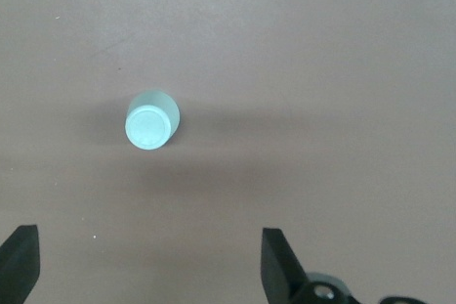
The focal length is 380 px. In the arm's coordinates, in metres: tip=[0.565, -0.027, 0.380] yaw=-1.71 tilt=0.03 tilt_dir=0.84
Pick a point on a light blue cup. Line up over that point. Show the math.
Light blue cup: pixel (151, 122)
Spot straight below the gripper: (174, 120)
Error right in the picture ≈ -0.028 m
Error up in the picture ≈ 0.002 m
Picture right, in the arm's axes = (cos(yaw), sin(yaw)) = (cos(-1.71), sin(-1.71)) = (-0.139, -0.990)
Picture up, in the arm's axes = (-sin(yaw), cos(yaw)) = (0.990, -0.139)
Move = error right × picture right + error up × picture up = -0.028 × (-0.139, -0.990) + 0.002 × (0.990, -0.139) = (0.006, 0.027) m
New position = tip + move = (0.565, -0.027) + (0.006, 0.027) = (0.571, 0.000) m
Distance to move = √(0.006² + 0.027²) = 0.028 m
Lined up to begin with (within 0.02 m)? 0.028 ≥ 0.02, so no
